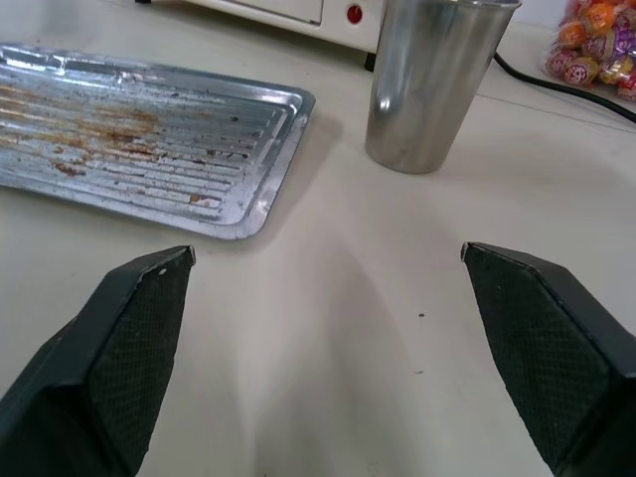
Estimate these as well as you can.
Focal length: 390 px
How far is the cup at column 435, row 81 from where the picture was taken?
Approx. 195 mm.
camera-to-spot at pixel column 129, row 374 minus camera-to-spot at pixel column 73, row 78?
Approx. -197 mm.
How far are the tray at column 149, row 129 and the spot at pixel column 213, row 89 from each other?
Approx. 55 mm.
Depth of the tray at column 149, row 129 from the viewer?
Approx. 228 mm.
